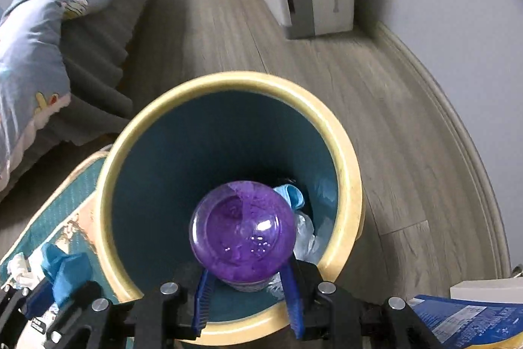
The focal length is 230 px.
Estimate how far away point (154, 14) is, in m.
0.954
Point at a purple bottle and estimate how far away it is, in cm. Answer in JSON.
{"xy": [241, 234], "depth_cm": 9.2}
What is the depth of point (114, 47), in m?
0.510
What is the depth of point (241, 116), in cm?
26.4
